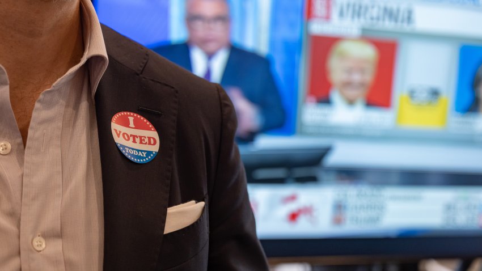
The maximum extent of the i voted sticker is roughly 5.1 centimeters.
